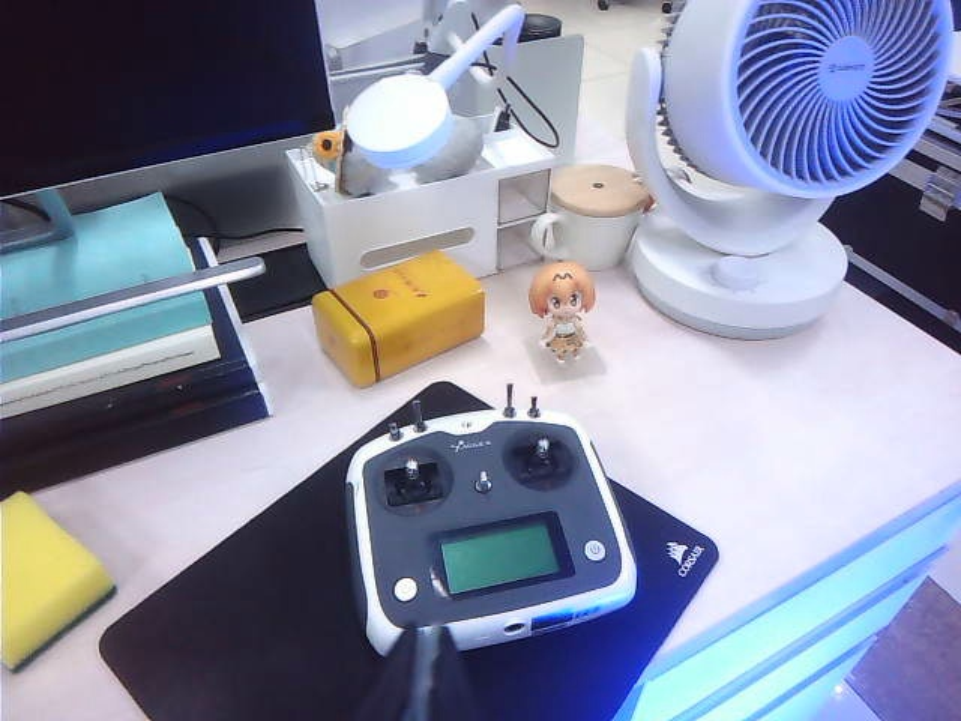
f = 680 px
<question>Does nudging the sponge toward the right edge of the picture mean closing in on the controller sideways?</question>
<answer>yes</answer>
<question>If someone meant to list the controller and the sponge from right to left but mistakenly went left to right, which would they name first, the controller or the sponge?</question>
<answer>the sponge</answer>
